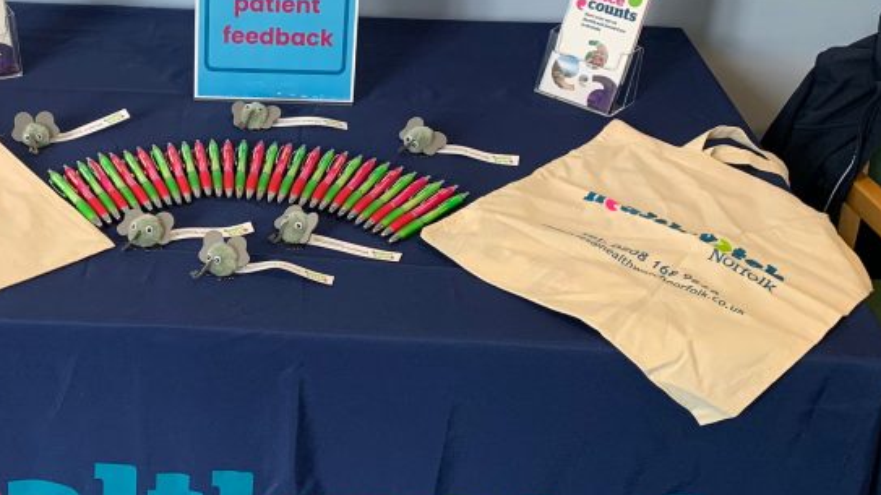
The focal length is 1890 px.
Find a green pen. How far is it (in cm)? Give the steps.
Location: (430, 218)
Endpoints: (391, 241), (468, 195)
Size in the image = sqrt((468 - 391)**2 + (241 - 195)**2) = 90 px
Real size ~ 9.4 cm
Distance from the camera = focal length * real size / size in the image = 1890 * 9.4 / 90 = 197.4 cm
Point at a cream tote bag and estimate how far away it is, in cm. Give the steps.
Location: (669, 258)
Endpoints: (429, 226), (847, 310)
Size in the image = sqrt((847 - 429)**2 + (310 - 226)**2) = 426 px
Real size ~ 43.3 cm
Distance from the camera = focal length * real size / size in the image = 1890 * 43.3 / 426 = 192.1 cm
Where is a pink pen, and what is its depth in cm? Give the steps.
Location: (421, 210)
Endpoints: (383, 234), (458, 187)
Size in the image = sqrt((458 - 383)**2 + (234 - 187)**2) = 89 px
Real size ~ 9.3 cm
Distance from the camera = focal length * real size / size in the image = 1890 * 9.3 / 89 = 197.5 cm
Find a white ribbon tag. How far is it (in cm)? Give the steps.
Location: (286, 270)
Endpoints: (236, 270), (331, 276)
Size in the image = sqrt((331 - 236)**2 + (276 - 270)**2) = 95 px
Real size ~ 9.6 cm
Distance from the camera = focal length * real size / size in the image = 1890 * 9.6 / 95 = 191.0 cm
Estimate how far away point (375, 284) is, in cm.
189.3
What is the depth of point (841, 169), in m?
2.28
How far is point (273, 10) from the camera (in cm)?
218.2
